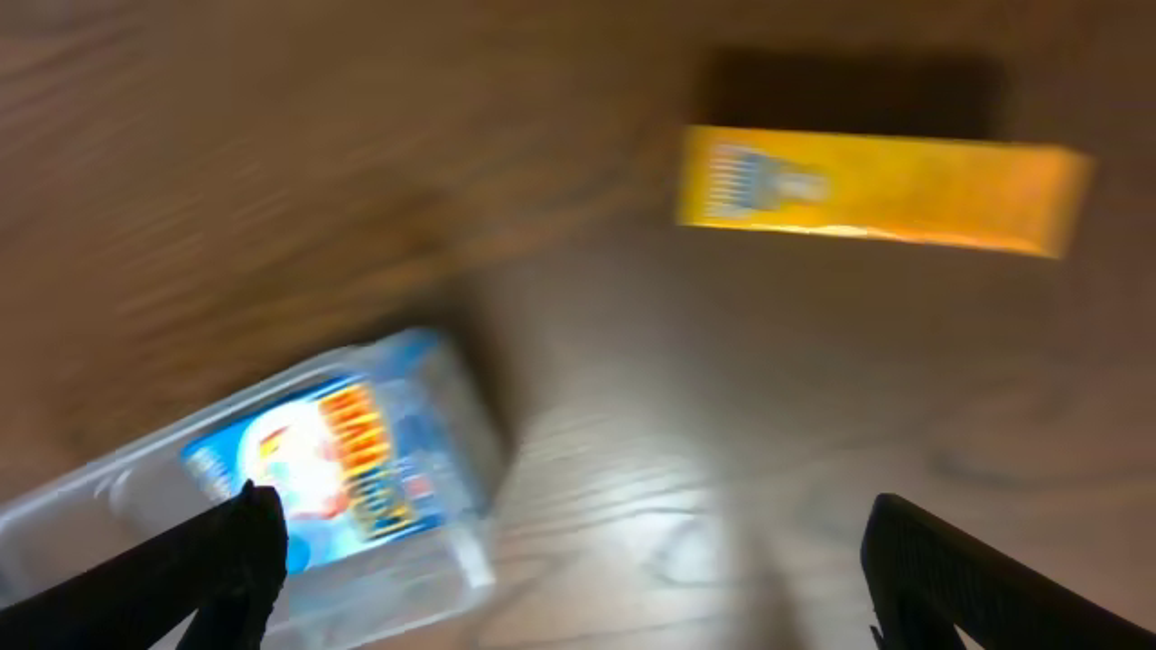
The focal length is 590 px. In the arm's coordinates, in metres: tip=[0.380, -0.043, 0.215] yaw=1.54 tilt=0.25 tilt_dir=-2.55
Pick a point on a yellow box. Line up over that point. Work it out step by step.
Yellow box: pixel (981, 195)
Spot straight below the gripper: (638, 294)
Error right in the image ≈ 0.133 m
Error up in the image ≈ 0.054 m
Image right, in the arm's axes = (cos(yaw), sin(yaw)) = (cos(1.54), sin(1.54)) = (0.031, 1.000)
Image up, in the arm's axes = (-sin(yaw), cos(yaw)) = (-1.000, 0.031)
Move = error right × image right + error up × image up = 0.133 × (0.031, 1.000) + 0.054 × (-1.000, 0.031) = (-0.050, 0.135) m
Target = tip + move = (0.380, -0.043) + (-0.050, 0.135) = (0.330, 0.092) m
Distance to move = √((-0.050)² + 0.135²) = 0.144 m
Lined up already (within 0.02 m)? 0.144 ≥ 0.02, so no
